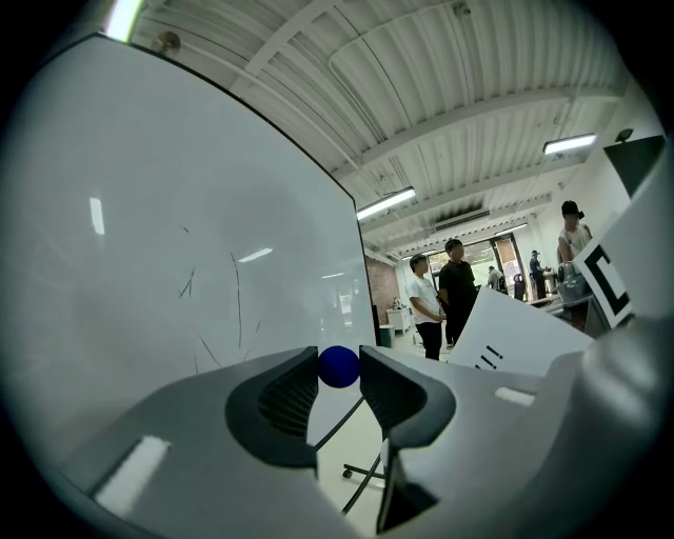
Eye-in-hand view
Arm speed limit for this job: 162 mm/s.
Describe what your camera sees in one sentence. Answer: My gripper holds a round dark blue object beside a large whiteboard with a few thin dark marks, while several people stand in a bright room with a white beamed ceiling behind.
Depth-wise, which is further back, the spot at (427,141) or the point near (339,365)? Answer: spot at (427,141)
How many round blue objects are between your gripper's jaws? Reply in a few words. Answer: One round blue object
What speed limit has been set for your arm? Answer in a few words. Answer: 162 mm/s
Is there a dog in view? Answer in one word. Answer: No
